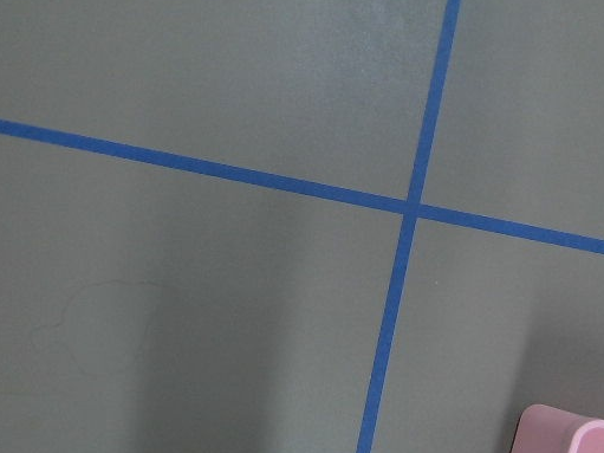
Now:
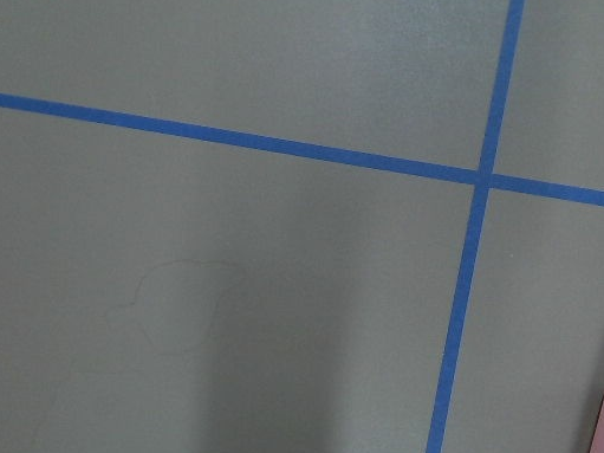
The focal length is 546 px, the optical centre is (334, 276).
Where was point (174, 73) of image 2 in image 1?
[108, 92]
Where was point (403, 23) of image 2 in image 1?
[338, 54]
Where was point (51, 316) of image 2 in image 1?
out of view
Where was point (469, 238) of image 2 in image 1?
[397, 265]
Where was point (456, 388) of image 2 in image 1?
[383, 410]
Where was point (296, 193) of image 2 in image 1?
[229, 216]
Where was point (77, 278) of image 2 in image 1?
[0, 297]
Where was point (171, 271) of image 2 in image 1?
[101, 292]
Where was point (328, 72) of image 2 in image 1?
[263, 99]
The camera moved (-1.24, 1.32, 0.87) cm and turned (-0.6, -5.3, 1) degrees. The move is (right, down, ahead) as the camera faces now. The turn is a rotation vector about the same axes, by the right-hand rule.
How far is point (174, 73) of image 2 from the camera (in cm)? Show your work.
Same point in image 1: (108, 92)
Lens distortion: small
Without the rotation = (108, 92) rotated by (0.6, 5.3, -1) degrees = (161, 95)
Parallax in y = 95 - 73 = 22 px
Pixels from centre = 95 - 276 = -181 px
Depth = (focal length * move down - pixels from centre * move ahead) / parallax = (546 * 1.32 - (-181) * 0.87) / 22 = (720.72 - (-157.47)) / 22 = 878.19 / 22 = 39.9 cm
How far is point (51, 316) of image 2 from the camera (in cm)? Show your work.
Same point in image 1: out of view, so can't triangulate
Estimated depth ≈ 40.0 cm
